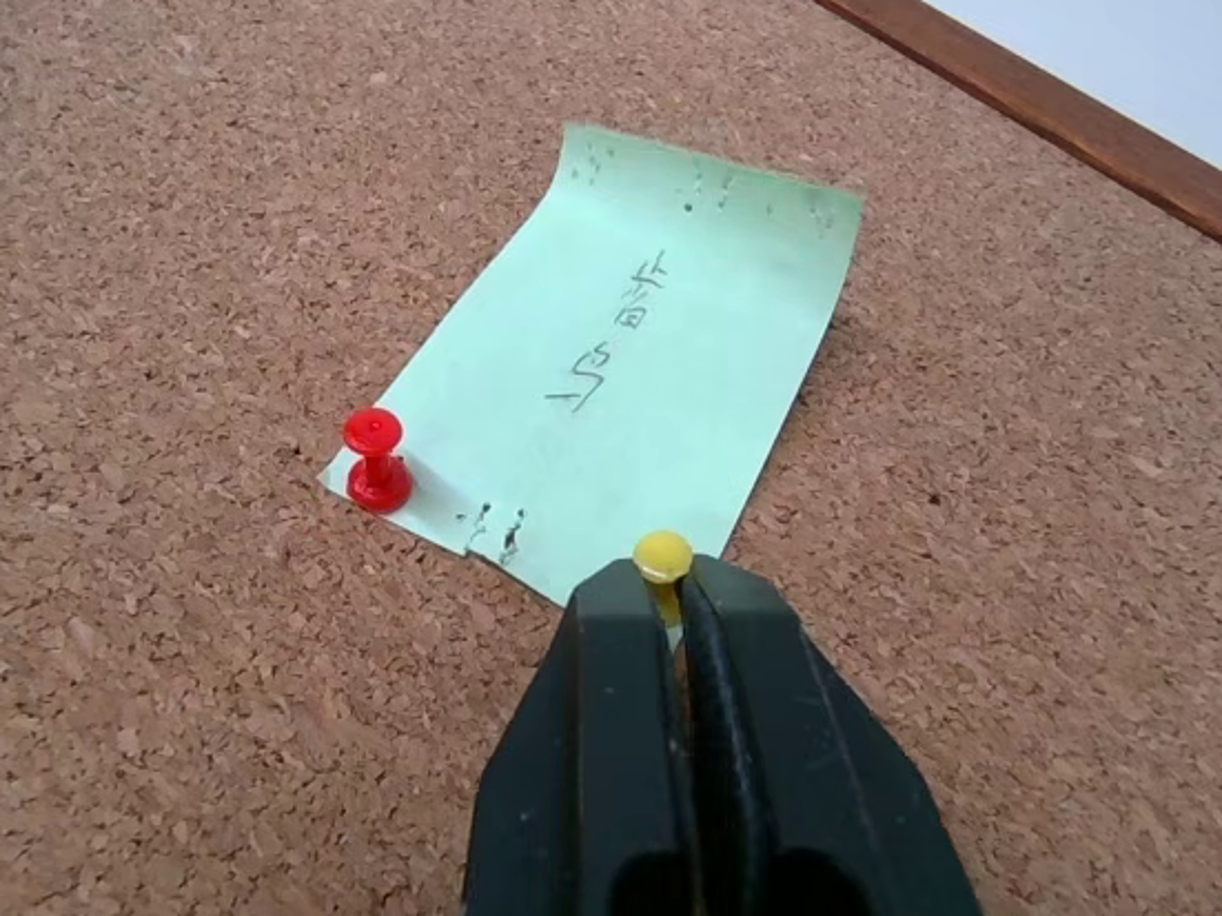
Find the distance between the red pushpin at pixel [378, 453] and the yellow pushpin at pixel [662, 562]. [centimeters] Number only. 4
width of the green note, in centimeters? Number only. 5
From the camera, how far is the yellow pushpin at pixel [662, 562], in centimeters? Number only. 10
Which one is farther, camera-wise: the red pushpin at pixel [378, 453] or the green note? green note
